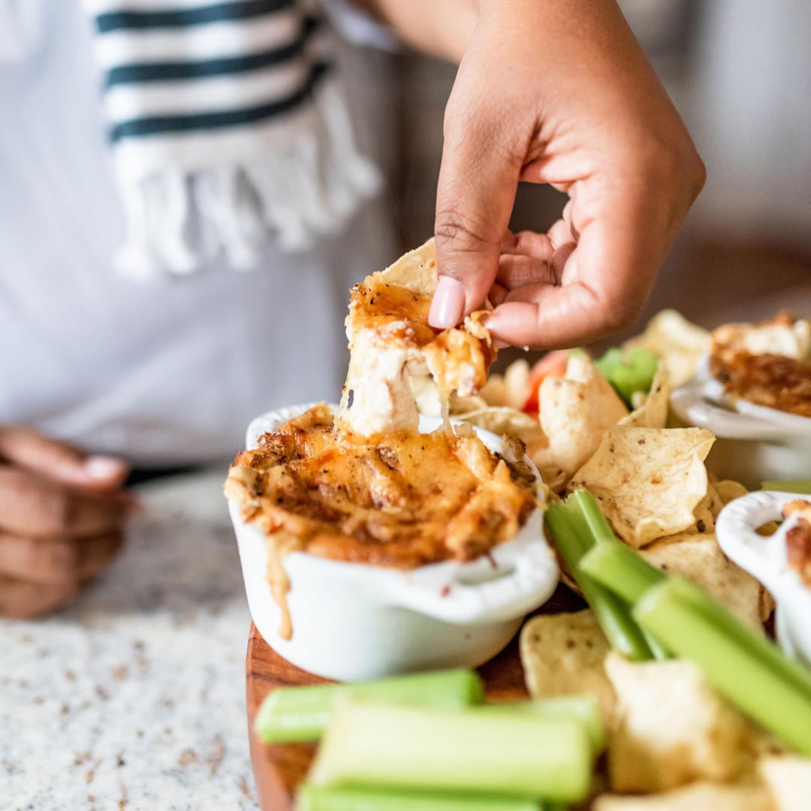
I'd like to know the width of the white ceramic ramekin near (394, 598). (Unit: cm) -> To fit around the white ceramic ramekin near (394, 598), the fingers should spread 9.4 cm.
How far is the celery stick near (456, 750) to the white ceramic ramekin near (394, 598) in cm? -> The actual distance between the celery stick near (456, 750) and the white ceramic ramekin near (394, 598) is close to 5.2 cm.
What's the celery stick near (456, 750)'s width in cm? -> The breadth of the celery stick near (456, 750) is about 2.2 cm.
Can you estimate how wide the tortilla chip near (673, 728) actually is in cm? -> A gripper closing on the tortilla chip near (673, 728) needs an opening of about 5.1 cm.
If I'm looking through this camera, how far away is the white ceramic ramekin near (394, 598) in cm? -> The z-distance from the camera to the white ceramic ramekin near (394, 598) is 35.0 cm.
